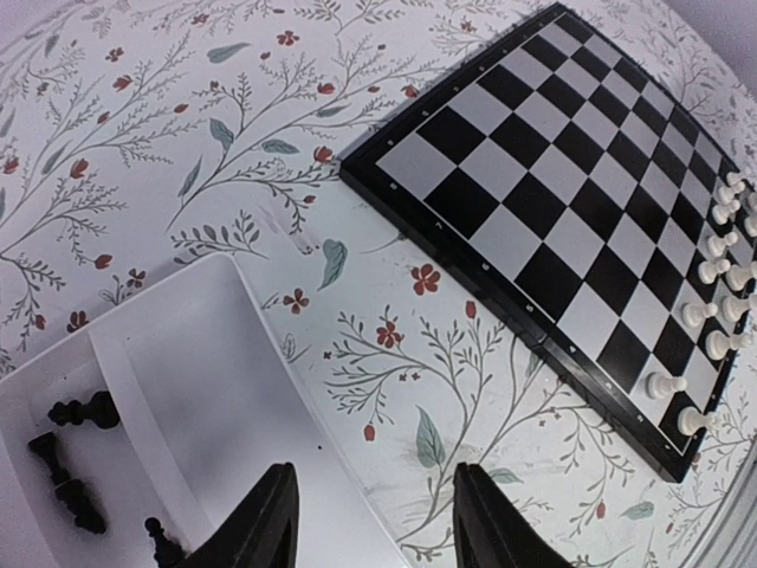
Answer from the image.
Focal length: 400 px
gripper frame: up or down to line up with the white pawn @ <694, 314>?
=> For pointing at the white pawn @ <694, 314>, the required vertical shift in gripper coordinates is down.
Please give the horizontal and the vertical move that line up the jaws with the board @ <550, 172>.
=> 105 mm right and 49 mm up should do it.
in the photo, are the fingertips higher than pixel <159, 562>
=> Yes.
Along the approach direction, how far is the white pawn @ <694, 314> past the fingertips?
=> Around 111 mm forward.
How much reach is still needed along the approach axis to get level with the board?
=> Still 166 mm.
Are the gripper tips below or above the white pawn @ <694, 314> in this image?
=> The gripper tips appear below the white pawn @ <694, 314> in the image.
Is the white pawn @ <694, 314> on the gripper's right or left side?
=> Should be right.
